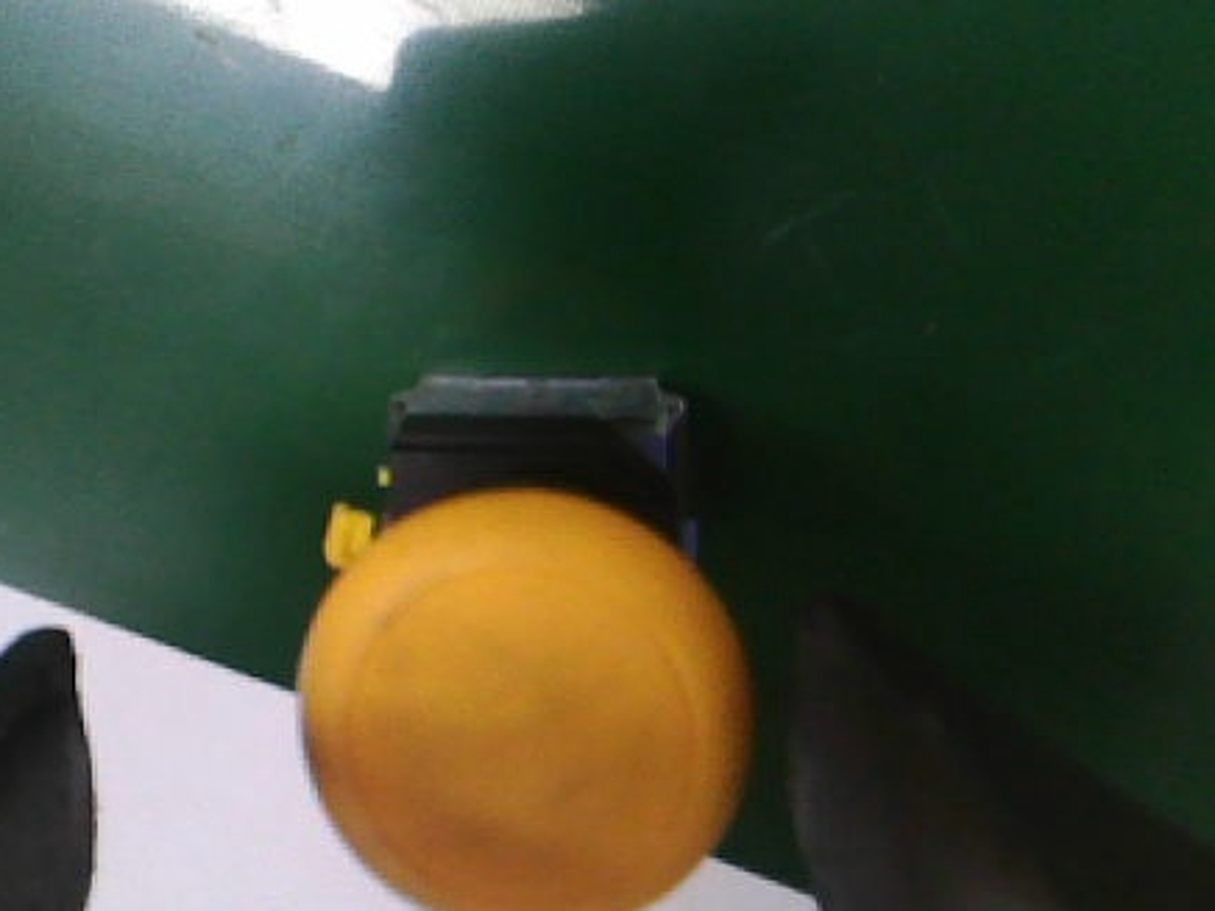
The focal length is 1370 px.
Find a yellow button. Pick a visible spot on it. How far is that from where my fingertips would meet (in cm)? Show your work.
Where the fingertips would meet: at (459, 722), depth: about 11.7 cm
Yellow button: at (528, 700), depth: about 10.1 cm
Forward = object depth - fingertip depth = 10.1 - 11.7 = -1.6 cm
Right of the fingertips: about 0.5 cm
Down from the fingertips: about -0.6 cm
Total distance = sqrt(forward^2 + right^2 + down^2) = sqrt((-1.6)^2 + 0.5^2 + (-0.6)^2) = 1.8 cm
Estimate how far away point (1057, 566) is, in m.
0.182
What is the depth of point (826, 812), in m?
0.107
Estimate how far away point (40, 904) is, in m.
0.100
